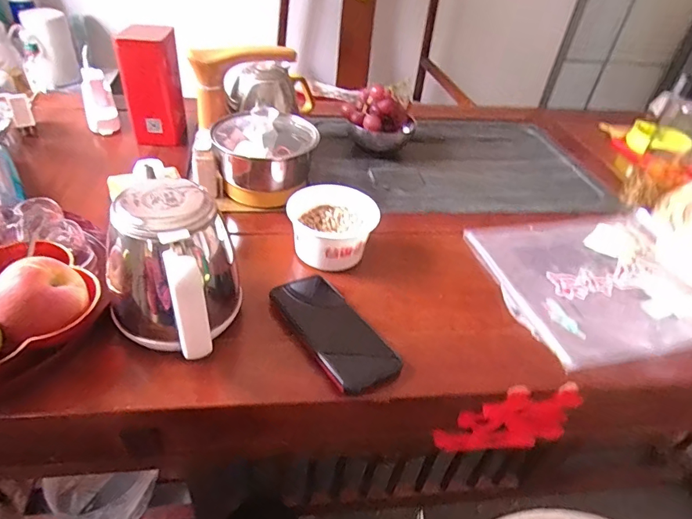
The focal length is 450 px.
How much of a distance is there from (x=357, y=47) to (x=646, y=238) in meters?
1.31

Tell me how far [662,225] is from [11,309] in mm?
849

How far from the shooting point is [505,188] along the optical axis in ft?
2.69

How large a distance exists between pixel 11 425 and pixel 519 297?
57.2cm

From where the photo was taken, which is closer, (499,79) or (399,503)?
(399,503)

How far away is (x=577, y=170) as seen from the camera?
35.51 inches

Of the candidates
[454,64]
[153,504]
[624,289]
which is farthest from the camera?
[454,64]

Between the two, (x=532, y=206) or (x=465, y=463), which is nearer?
(x=532, y=206)

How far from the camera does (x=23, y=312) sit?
38.1 centimetres

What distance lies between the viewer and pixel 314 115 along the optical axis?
916mm

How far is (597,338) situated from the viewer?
0.55 meters

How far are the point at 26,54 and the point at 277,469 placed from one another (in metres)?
1.43

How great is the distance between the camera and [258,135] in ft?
2.29

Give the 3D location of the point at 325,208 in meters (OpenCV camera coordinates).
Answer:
(-0.030, -0.071, 0.629)

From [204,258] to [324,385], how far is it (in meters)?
0.17

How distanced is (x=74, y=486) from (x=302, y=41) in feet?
5.29

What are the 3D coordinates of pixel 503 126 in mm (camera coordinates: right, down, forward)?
(359, -306, 1066)

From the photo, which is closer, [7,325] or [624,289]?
[7,325]

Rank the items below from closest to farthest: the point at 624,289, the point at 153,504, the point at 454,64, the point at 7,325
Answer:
the point at 7,325 → the point at 624,289 → the point at 153,504 → the point at 454,64

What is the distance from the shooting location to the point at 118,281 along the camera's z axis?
435 mm

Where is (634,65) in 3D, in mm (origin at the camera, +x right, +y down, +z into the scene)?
(1337, -903, 2209)

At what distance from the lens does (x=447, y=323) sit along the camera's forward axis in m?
0.55

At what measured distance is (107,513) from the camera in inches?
32.71
